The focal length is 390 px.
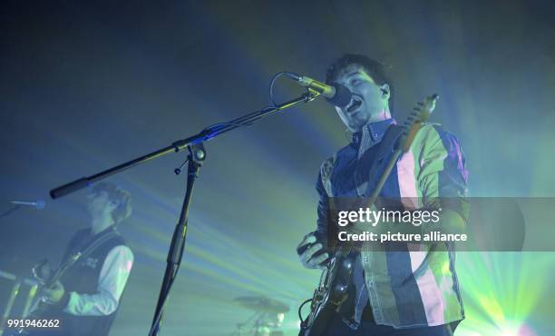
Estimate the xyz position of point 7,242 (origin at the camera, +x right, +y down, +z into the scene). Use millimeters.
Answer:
(-4708, 1290, 6727)

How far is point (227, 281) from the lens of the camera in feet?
25.3

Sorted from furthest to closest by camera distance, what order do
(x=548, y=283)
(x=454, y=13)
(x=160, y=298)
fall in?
(x=548, y=283)
(x=454, y=13)
(x=160, y=298)

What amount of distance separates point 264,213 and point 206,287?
217 centimetres

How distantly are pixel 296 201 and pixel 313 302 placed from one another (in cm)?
416

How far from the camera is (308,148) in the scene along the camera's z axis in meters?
5.44

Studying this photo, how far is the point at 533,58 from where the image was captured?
3.72 metres

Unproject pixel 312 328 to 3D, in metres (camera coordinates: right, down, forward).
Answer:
(0.18, 0.83, 2.00)

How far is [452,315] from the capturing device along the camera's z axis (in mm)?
1763

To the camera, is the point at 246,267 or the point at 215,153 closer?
the point at 215,153

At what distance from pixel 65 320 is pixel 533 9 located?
5.19 meters

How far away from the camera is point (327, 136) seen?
512 centimetres

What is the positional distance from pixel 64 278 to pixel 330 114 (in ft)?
11.7

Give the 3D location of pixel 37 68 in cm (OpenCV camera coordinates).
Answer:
(-319, -132, 513)

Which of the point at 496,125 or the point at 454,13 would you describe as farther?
the point at 496,125

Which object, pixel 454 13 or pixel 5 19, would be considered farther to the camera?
pixel 5 19

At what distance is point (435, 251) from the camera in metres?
1.87

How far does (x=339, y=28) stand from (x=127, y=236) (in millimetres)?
5700

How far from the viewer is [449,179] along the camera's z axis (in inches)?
77.1

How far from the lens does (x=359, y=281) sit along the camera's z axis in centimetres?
199

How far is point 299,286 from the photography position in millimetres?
7047

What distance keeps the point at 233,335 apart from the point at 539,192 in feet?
18.8

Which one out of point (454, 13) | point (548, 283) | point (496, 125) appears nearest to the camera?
point (454, 13)
